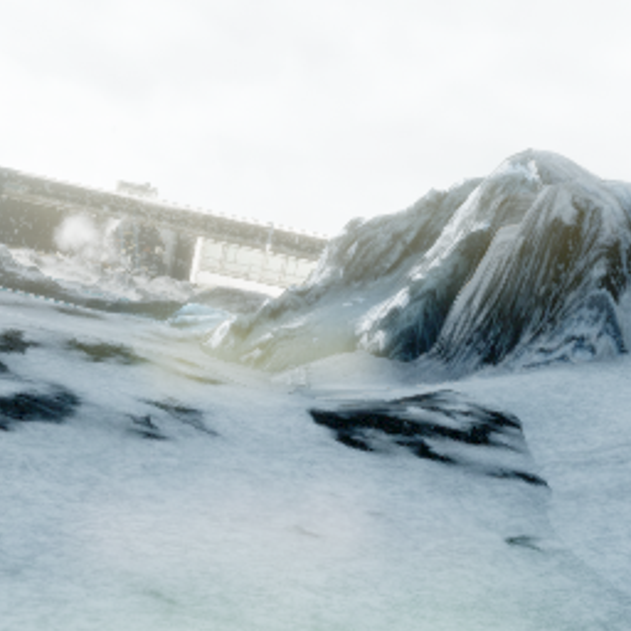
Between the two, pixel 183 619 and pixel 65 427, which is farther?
pixel 65 427

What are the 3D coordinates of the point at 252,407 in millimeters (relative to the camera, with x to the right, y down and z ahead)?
(-498, 742, 6008)

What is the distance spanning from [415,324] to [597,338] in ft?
10.8

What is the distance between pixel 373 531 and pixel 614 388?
450 centimetres

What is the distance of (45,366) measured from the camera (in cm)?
528

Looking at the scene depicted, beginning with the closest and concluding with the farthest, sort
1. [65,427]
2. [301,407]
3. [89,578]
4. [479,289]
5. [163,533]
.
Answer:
1. [89,578]
2. [163,533]
3. [65,427]
4. [301,407]
5. [479,289]

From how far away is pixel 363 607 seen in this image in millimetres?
2728

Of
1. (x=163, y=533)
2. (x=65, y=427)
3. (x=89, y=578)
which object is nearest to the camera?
(x=89, y=578)

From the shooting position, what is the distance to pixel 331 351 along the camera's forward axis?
12.5 metres

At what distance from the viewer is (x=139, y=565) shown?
2.64 meters

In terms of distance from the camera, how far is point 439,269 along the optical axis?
12.0 meters

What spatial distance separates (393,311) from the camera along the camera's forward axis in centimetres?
1193

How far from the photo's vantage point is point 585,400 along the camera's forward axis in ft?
23.6

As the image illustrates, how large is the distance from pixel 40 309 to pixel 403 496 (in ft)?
39.6

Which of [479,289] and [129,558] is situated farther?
[479,289]

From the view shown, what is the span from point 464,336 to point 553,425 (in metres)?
4.02

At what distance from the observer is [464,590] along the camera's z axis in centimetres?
311

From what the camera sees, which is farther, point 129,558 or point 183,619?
point 129,558

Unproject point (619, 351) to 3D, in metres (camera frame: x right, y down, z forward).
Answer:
(3.16, 0.45, 8.64)

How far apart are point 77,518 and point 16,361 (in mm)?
2477

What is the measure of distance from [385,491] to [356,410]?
1812 millimetres

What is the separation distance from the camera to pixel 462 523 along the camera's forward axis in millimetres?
4106

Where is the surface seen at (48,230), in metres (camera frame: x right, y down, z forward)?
(-15.76, -4.69, 46.15)
